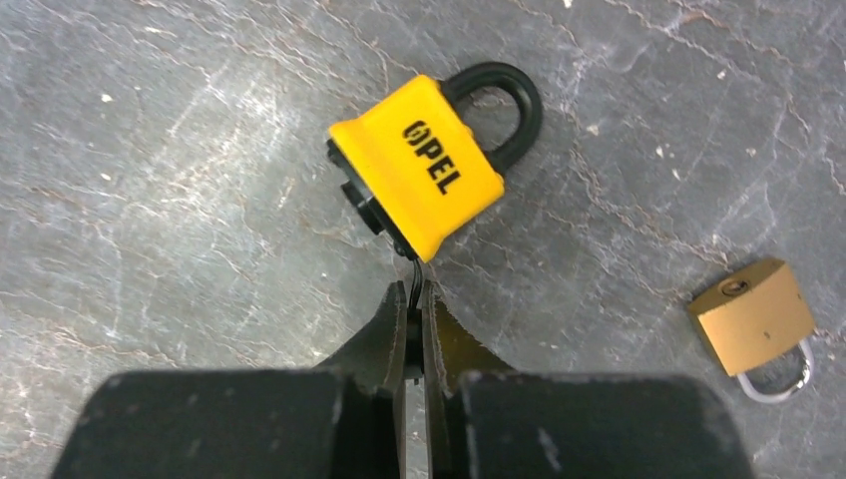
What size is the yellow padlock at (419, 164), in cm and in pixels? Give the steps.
Actual size ≈ 7.1 cm
Edges: (357, 210), (531, 81)
Apparent size = √((531 - 357)² + (210 - 81)²) = 217 px
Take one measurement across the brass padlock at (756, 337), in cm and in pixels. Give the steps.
Actual size ≈ 3.7 cm
Edges: (716, 357), (810, 311)
Apparent size = √((810 - 716)² + (357 - 311)²) = 105 px
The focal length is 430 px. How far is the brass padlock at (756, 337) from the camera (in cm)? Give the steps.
Depth = focal length · actual size / apparent size = 430 · 3.7 / 105 = 15.2 cm
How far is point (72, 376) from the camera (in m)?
0.159
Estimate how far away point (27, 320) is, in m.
0.154
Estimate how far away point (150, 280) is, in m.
0.154
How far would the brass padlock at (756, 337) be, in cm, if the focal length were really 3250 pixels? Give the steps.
Depth = focal length · actual size / apparent size = 3250 · 3.7 / 105 = 114.5 cm
